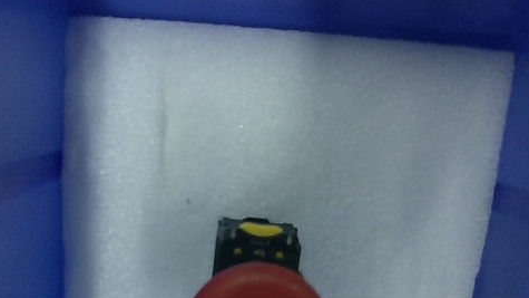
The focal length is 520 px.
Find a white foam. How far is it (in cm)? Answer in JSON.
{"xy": [362, 142], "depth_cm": 20.1}
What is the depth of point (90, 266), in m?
0.208
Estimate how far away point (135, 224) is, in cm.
20.6
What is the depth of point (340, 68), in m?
0.198
